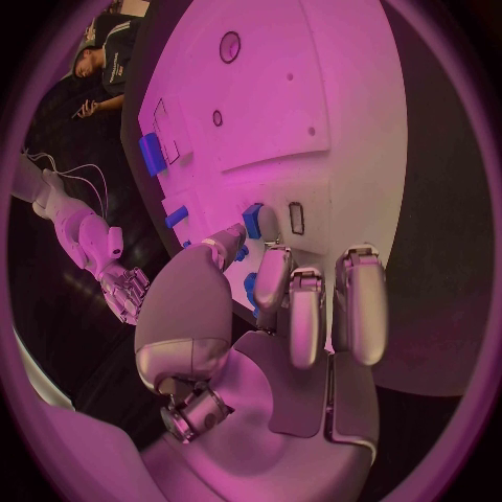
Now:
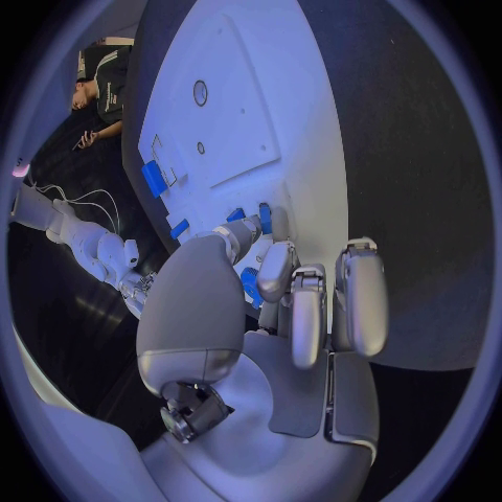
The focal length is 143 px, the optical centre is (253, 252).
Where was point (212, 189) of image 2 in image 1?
[224, 174]
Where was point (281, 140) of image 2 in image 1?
[335, 128]
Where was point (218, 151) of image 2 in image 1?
[242, 124]
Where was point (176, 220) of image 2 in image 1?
[173, 206]
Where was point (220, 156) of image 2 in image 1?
[244, 131]
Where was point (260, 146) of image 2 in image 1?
[308, 128]
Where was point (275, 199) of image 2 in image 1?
[313, 200]
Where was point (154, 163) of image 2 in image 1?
[154, 136]
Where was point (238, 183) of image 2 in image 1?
[263, 171]
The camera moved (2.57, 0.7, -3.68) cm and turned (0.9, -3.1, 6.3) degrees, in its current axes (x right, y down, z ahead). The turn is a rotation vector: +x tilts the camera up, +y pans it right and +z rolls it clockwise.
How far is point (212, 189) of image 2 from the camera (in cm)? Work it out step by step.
Same point in image 1: (224, 174)
Lens distortion: too large to triangulate
Estimated depth ≈ 18.6 cm
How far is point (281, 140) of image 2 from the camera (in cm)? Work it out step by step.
Same point in image 1: (335, 128)
Lens distortion: too large to triangulate
Estimated depth ≈ 10.6 cm
